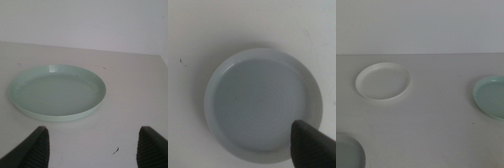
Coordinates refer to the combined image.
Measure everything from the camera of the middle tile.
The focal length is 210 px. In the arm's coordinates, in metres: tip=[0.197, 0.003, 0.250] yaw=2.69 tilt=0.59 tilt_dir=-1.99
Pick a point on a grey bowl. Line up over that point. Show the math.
Grey bowl: pixel (263, 105)
Going straight down, the gripper lands at: (231, 131)
Offset right in the picture ≈ 0.055 m
Offset up in the picture ≈ 0.039 m
Picture right, in the arm's axes = (cos(yaw), sin(yaw)) = (cos(2.69), sin(2.69)) = (-0.900, 0.436)
Picture up, in the arm's axes = (-sin(yaw), cos(yaw)) = (-0.436, -0.900)
Move = offset right * picture right + offset up * picture up = 0.055 * (-0.900, 0.436) + 0.039 * (-0.436, -0.900) = (-0.067, -0.011) m
Target = tip + move = (0.197, 0.003) + (-0.067, -0.011) = (0.130, -0.008) m
Length of the move = sqrt((-0.067)^2 + (-0.011)^2) = 0.068 m
Already lined up (within 0.02 m)? 0.068 >= 0.02, so no
